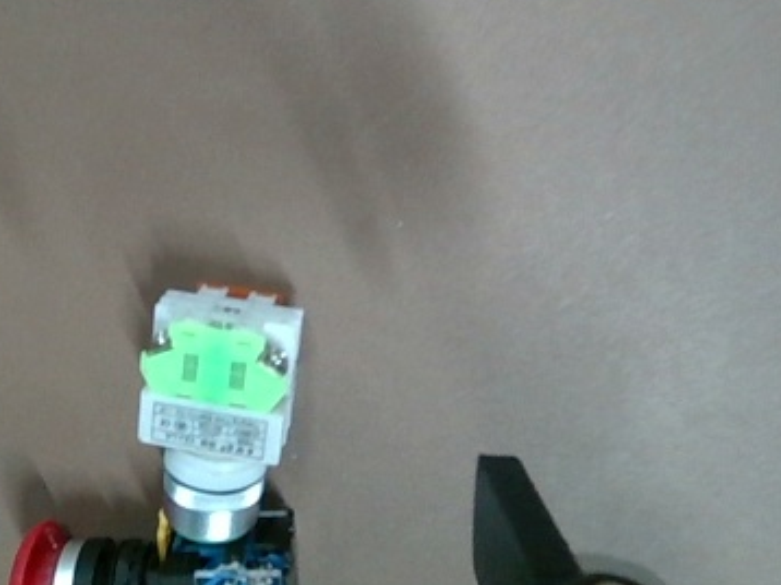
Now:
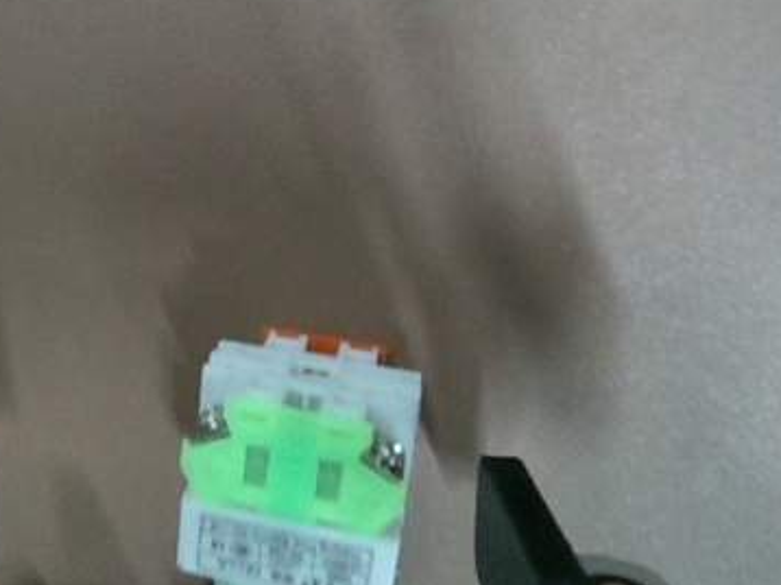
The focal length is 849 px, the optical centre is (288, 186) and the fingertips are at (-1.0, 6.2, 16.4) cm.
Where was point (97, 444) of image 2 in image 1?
[80, 368]
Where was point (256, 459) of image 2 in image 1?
[190, 363]
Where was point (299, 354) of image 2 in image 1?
[221, 298]
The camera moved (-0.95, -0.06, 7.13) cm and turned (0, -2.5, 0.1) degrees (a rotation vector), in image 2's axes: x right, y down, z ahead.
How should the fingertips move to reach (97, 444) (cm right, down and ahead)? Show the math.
In image 1: (80, 368)
Lens distortion: small
With the camera's turn undone = (80, 368) rotated by (0, 2.5, -0.1) degrees = (119, 367)
Disparity in y = 367 - 444 = -77 px
Pixels from centre = 367 - 186 = 181 px
Depth = (focal length * move down - pixels from centre * move ahead) / disparity = (849 * (-0.06) - 181 * 7.13) / (-77) = (-50.94 - 1290.53) / (-77) = -1341.47 / (-77) = 17.4 cm
Right of the camera = (x - centre x) * depth / focal length = (97 - 288) * 17.4 / 849 = -3.9 cm
Down from the camera = (y - centre y) * depth / focal length = (444 - 186) * 17.4 / 849 = 5.3 cm
From the fingertips = (right, down, depth) - fingertips = (-3.9, 5.3, 17.4) - (-1.0, 6.2, 16.4) = (-2.9, -0.9, 1.0) cm
If I closed now, would that point be between the fingertips? maybe
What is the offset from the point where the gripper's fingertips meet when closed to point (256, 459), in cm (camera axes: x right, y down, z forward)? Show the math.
In image 1: (190, 363)
Lens distortion: small
With the camera's turn undone = (190, 363) rotated by (0, 2.5, -0.1) degrees = (228, 362)
Disparity in y = 362 - 459 = -97 px
Pixels from centre = 362 - 186 = 176 px
Depth = (focal length * move down - pixels from centre * move ahead) / disparity = (849 * (-0.06) - 176 * 7.13) / (-97) = (-50.94 - 1254.88) / (-97) = -1305.82 / (-97) = 13.5 cm
Right of the camera = (x - centre x) * depth / focal length = (256 - 288) * 13.5 / 849 = -0.5 cm
Down from the camera = (y - centre y) * depth / focal length = (459 - 186) * 13.5 / 849 = 4.3 cm
From the fingertips = (right, down, depth) - fingertips = (-0.5, 4.3, 13.5) - (-1.0, 6.2, 16.4) = (0.5, -1.9, -2.9) cm
If I closed now, would that point be between the fingertips? no
